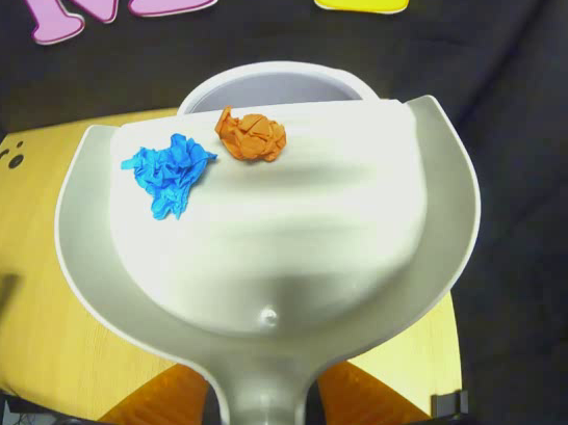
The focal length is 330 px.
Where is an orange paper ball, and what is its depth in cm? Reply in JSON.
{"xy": [251, 133], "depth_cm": 17.5}
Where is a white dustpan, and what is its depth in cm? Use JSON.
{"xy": [270, 238], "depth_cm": 16.4}
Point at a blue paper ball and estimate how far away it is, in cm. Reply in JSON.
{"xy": [169, 170], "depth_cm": 17.7}
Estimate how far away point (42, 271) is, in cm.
33.4
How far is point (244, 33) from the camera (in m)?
0.420
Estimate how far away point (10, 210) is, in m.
0.383
